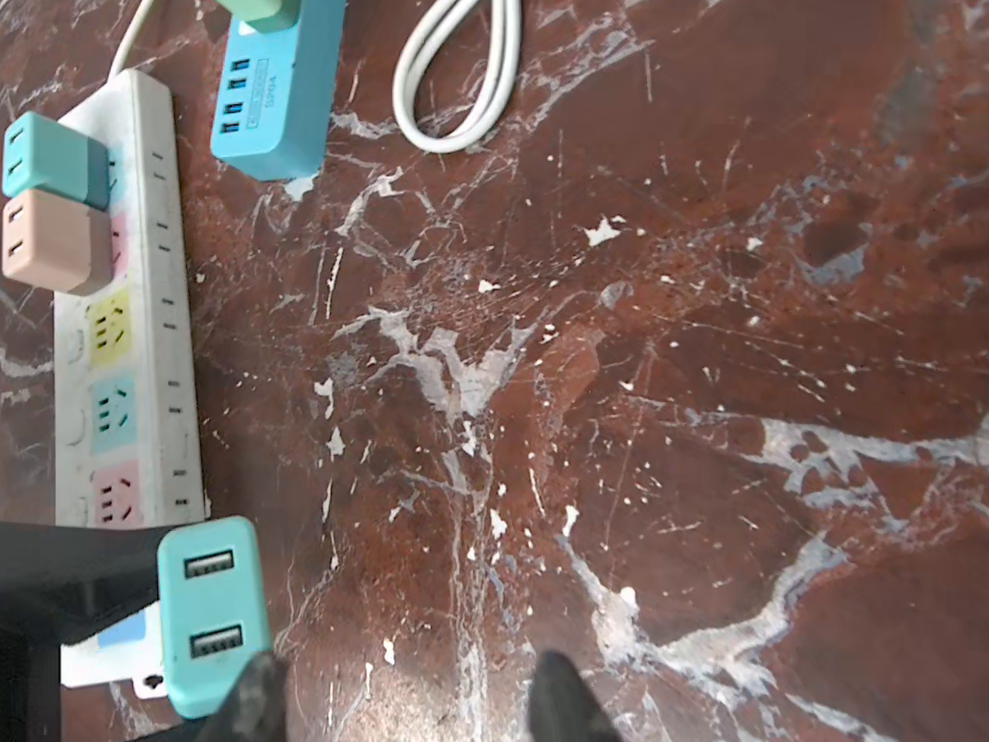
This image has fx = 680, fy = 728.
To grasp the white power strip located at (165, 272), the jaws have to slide left.
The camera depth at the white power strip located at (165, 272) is 363 millimeters.
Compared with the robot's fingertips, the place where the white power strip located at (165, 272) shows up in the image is higher.
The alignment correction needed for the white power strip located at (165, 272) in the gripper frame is 121 millimeters left and 66 millimeters down.
